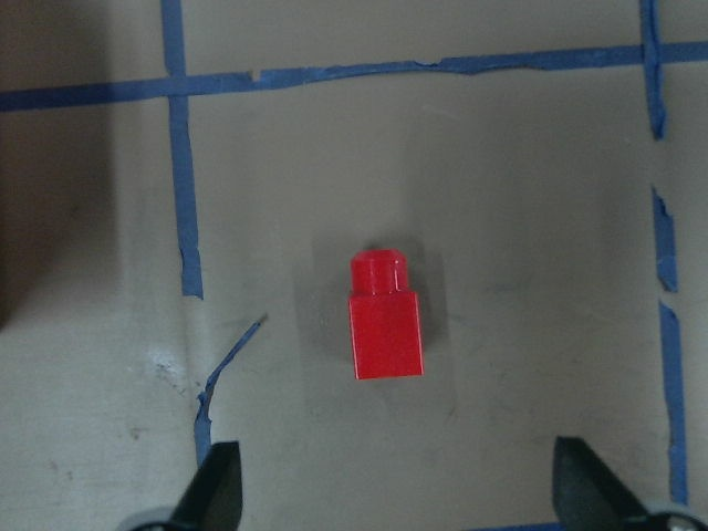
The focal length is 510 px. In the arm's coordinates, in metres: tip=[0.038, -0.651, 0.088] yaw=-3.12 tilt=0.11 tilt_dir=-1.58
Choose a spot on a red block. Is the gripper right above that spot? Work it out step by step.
Red block: pixel (384, 318)
Where the gripper would land: (380, 383)
Offset right in the picture ≈ 0.001 m
Offset up in the picture ≈ 0.036 m
Picture right, in the arm's axes = (cos(yaw), sin(yaw)) = (cos(-3.12), sin(-3.12)) = (-1.000, -0.022)
Picture up, in the arm's axes = (-sin(yaw), cos(yaw)) = (0.022, -1.000)
Move = offset right × picture right + offset up × picture up = 0.001 × (-1.000, -0.022) + 0.036 × (0.022, -1.000) = (0.000, -0.036) m
Goal = tip + move = (0.038, -0.651) + (0.000, -0.036) = (0.038, -0.687) m
Length of the move = √(0.000² + (-0.036)²) = 0.036 m
Lined up (within 0.02 m)? 0.036 ≥ 0.02, so no
